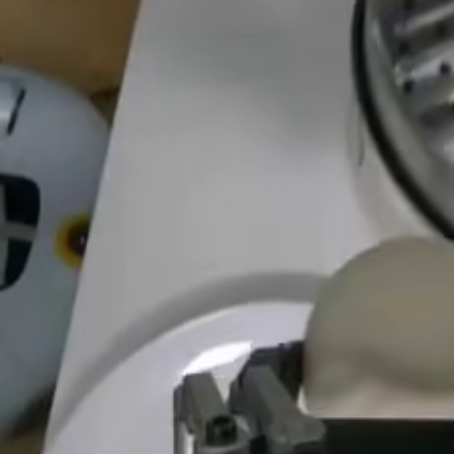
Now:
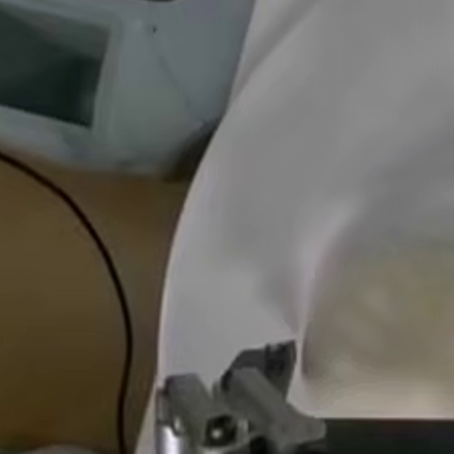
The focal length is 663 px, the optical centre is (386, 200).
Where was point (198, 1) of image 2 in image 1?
[31, 284]
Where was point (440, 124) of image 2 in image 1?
[171, 438]
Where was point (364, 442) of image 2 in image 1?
on the gripper
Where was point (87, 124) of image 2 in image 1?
out of view
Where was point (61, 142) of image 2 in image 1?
out of view
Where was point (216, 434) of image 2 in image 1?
on the gripper
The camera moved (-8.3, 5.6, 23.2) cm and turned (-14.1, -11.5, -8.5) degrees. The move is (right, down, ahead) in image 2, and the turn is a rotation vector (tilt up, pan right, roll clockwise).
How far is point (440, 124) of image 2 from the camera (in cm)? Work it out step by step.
Match in image 1: (171, 438)
Lens distortion: small
Corrected for the turn = (171, 438) rotated by (14.1, 11.5, 8.5) degrees = (300, 238)
Shift in x = 300 - 440 = -140 px
Pixels from centre = 300 - 386 = -86 px
Depth = (focal length * move right - pixels from centre * move ahead) / shift = (663 * (-8.3) - (-86) * 23.2) / (-140) = (-5502.9 - (-1995.2)) / (-140) = -3507.7 / (-140) = 25.1 cm
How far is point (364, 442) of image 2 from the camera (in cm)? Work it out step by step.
Match in image 1: it moves with the camera, so can't triangulate
Estimated depth: about 15.7 cm
